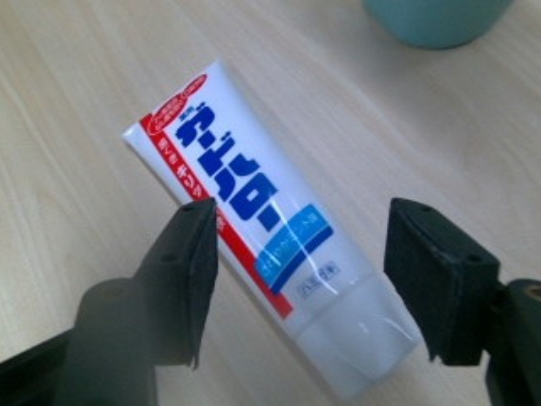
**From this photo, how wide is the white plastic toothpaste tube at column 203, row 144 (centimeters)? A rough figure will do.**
4

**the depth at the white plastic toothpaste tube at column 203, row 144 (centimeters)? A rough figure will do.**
16

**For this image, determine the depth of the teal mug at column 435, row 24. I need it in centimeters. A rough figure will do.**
16

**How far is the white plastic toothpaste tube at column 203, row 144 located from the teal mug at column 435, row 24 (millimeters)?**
117

